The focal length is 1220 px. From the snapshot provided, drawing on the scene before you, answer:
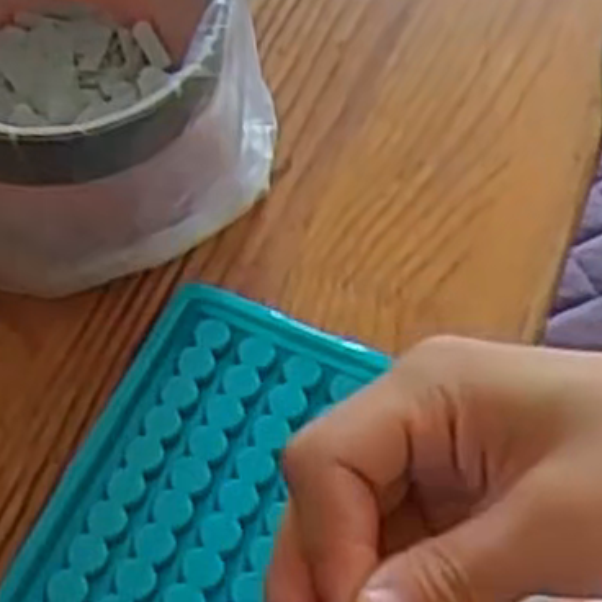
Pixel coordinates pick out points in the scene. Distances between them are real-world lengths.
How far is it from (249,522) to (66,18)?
0.203 meters

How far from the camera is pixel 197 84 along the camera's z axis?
14.26 inches

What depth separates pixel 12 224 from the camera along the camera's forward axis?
1.229 feet

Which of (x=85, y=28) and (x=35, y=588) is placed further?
(x=85, y=28)

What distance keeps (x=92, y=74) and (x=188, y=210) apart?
69 mm

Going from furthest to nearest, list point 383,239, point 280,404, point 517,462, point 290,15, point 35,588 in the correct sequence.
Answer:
point 290,15, point 383,239, point 280,404, point 35,588, point 517,462

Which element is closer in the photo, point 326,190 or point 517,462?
point 517,462

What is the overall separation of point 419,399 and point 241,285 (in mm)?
170

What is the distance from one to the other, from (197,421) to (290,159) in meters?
0.119

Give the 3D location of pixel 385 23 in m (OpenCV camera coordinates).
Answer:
(0.033, -0.110, 0.486)

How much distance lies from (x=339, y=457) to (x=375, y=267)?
0.184 meters

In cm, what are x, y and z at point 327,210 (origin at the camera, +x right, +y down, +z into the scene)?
(0.9, -3.3, 44.2)

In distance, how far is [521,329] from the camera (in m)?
0.428

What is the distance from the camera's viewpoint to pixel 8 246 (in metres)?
0.381

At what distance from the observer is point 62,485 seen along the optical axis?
365 millimetres

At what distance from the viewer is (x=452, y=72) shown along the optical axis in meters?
0.476

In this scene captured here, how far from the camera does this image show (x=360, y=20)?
48.7cm

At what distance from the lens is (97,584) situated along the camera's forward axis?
350 mm

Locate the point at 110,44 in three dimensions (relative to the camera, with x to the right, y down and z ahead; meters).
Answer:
(-0.070, -0.095, 0.442)

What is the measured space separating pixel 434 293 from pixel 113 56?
0.143m

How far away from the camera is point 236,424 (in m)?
0.378

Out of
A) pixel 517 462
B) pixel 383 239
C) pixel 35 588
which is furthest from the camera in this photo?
pixel 383 239

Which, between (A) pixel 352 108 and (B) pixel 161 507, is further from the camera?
(A) pixel 352 108
